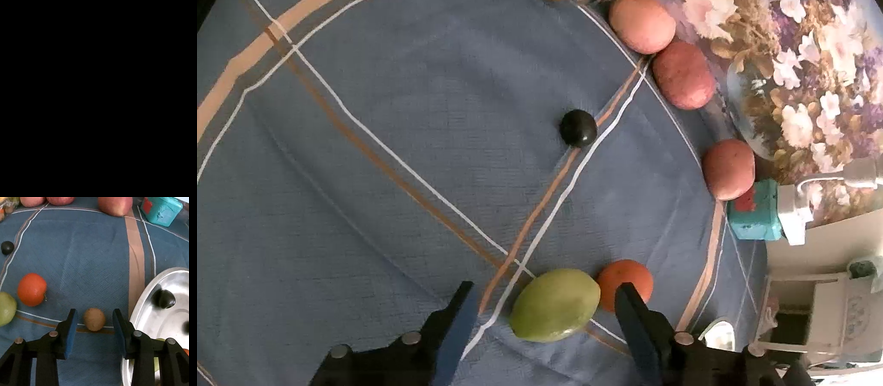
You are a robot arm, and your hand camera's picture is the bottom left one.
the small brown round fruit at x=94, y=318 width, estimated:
0.9 inches
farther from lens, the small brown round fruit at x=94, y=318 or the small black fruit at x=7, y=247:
The small black fruit
